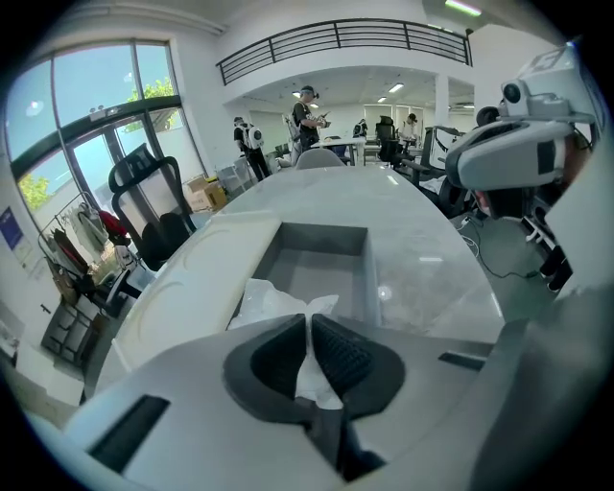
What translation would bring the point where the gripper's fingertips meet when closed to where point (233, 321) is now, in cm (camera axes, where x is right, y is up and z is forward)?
(-7.4, -1.6, 0.4)

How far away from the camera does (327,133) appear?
14.696ft

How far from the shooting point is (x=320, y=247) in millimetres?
227

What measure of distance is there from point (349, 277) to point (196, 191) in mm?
3353

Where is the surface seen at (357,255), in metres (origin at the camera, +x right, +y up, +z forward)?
(0.078, -0.017, 0.217)

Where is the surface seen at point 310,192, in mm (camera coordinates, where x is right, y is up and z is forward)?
(10, 174, 461)

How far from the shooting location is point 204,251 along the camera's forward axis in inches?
7.03

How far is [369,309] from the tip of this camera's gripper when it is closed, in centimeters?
6.3

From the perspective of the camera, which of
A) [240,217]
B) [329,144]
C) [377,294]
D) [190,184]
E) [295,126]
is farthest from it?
[190,184]

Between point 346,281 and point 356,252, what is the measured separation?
0.050m

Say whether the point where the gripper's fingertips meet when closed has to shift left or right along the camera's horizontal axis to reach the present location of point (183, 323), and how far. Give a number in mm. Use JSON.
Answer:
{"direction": "left", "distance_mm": 122}

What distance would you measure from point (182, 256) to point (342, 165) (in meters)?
1.025

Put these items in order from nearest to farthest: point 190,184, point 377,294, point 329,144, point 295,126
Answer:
point 377,294 → point 329,144 → point 295,126 → point 190,184

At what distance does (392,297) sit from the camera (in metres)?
0.163

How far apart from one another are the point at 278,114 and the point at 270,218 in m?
6.560

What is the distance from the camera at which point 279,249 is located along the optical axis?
23.7 centimetres

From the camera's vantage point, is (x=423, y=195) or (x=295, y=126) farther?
(x=295, y=126)

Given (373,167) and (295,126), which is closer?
(373,167)

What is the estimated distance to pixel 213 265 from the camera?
0.510 ft

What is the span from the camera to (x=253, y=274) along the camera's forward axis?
149mm

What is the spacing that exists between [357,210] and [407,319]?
0.257 metres

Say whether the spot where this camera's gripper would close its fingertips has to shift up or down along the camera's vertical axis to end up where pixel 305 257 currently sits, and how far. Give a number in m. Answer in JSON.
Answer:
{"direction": "up", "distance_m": 0.033}

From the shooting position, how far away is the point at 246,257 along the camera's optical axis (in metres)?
0.157

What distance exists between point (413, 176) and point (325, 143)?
4.279ft

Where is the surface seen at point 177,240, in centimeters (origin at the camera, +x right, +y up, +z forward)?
(-73.3, 2.6, 66.2)

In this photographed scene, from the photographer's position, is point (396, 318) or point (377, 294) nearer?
point (377, 294)

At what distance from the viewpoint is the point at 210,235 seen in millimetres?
209
